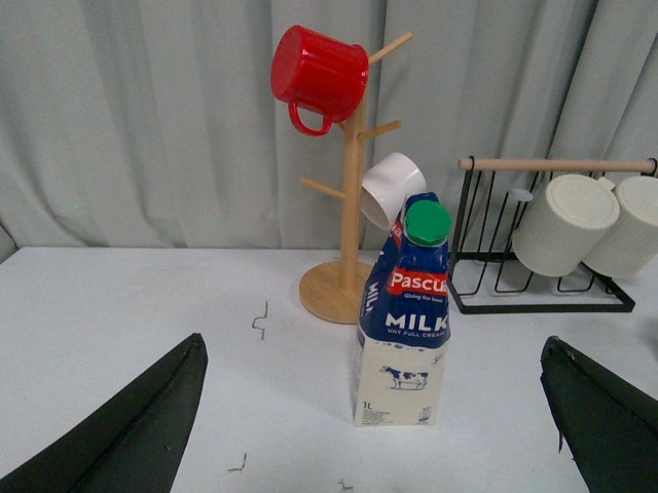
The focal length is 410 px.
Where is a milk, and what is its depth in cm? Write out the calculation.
Pixel: (403, 329)
Endpoints: (361, 307), (449, 311)
Size in pixels = √((449 - 361)² + (311 - 307)²) = 88 px
True size ≈ 7.0 cm
Depth = focal length × true size / size in pixels = 410 × 7.0 / 88 = 32.6 cm
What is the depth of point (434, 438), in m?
0.37
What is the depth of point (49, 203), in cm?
58.2
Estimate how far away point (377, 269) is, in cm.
34.5
